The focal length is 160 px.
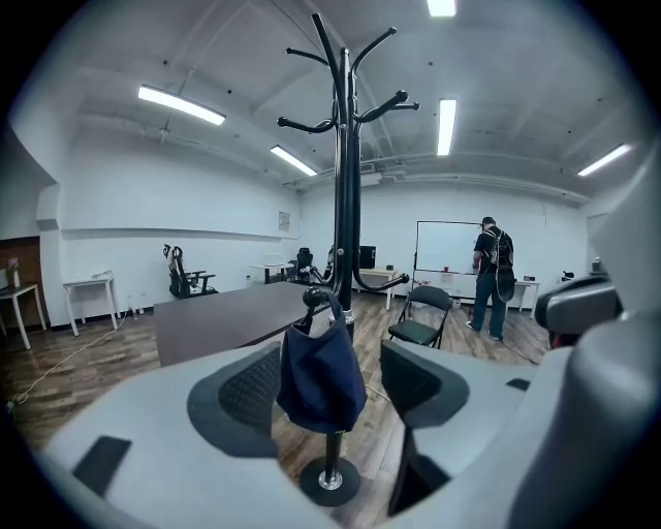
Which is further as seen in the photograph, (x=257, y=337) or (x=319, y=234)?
(x=319, y=234)

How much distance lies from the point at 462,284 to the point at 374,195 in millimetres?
2825

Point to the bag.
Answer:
[319, 377]

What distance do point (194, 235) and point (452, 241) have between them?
15.215ft

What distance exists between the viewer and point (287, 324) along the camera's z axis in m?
0.717

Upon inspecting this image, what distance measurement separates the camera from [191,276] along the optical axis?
2117mm

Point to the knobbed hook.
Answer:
(315,299)

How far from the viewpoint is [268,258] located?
10.565ft

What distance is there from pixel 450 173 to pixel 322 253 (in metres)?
3.643

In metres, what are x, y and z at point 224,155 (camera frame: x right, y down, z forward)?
(-2.159, -2.196, 2.395)

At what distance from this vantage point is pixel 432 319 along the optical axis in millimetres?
2275

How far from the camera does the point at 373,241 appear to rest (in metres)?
3.632

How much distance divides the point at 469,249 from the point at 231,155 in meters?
4.781

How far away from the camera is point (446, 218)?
2.834 metres

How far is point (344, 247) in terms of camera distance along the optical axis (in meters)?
0.244

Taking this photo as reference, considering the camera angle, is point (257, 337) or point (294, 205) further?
point (294, 205)

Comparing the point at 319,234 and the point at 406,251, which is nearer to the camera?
the point at 406,251

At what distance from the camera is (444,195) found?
9.194 feet

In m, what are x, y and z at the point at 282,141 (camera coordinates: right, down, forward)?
(-0.971, -2.434, 2.528)
